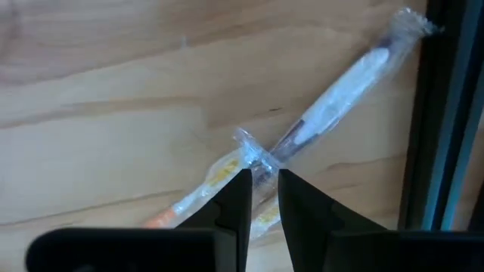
> Quick one: is the wrapped toothbrush at pixel (332, 102) leftward of the tool tip?
no
> What depth does the camera see the wrapped toothbrush at pixel (332, 102) at in centimetres? Leave out the unit.
13.3
